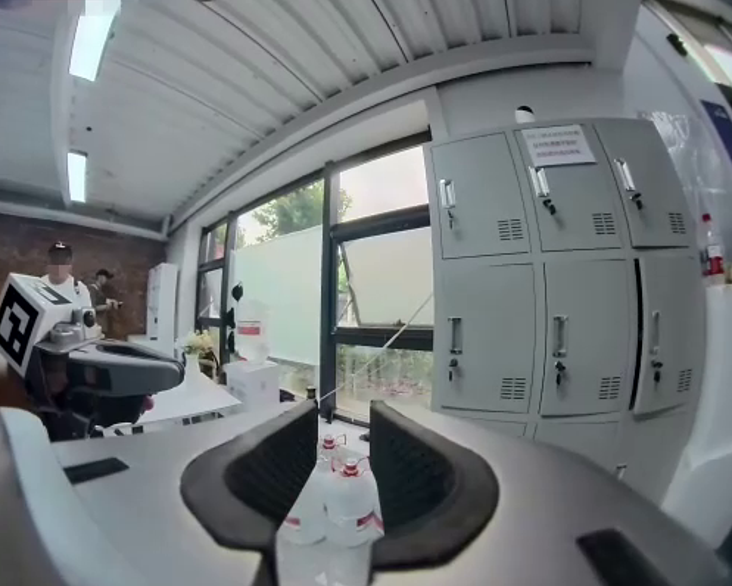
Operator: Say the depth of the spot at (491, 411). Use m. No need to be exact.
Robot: About 0.6 m
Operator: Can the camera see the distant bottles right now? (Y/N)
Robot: Y
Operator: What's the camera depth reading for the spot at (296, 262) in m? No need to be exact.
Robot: About 1.9 m
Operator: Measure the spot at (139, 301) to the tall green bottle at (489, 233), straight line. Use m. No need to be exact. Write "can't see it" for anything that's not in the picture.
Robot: can't see it
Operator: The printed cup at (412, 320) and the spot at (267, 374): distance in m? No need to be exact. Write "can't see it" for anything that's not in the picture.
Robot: can't see it
